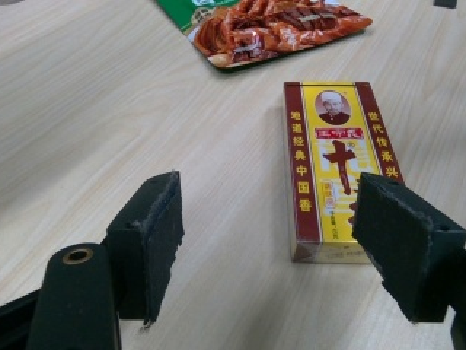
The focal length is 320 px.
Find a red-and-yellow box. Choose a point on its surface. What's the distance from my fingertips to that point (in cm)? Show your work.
Where the fingertips would meet: at (268, 196), depth ≈ 11.4 cm
Red-and-yellow box: at (337, 140), depth ≈ 18.1 cm
Ahead = object depth - fingertip depth = 18.1 - 11.4 = 6.7 cm
Right of the fingertips ≈ 4.5 cm
Down from the fingertips ≈ -2.7 cm
Straight-line distance = sqrt(ahead^2 + right^2 + down^2) = sqrt(6.7^2 + 4.5^2 + (-2.7)^2) = 8.5 cm
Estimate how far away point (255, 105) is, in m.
0.236
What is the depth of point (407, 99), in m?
0.238
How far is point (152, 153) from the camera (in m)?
0.209
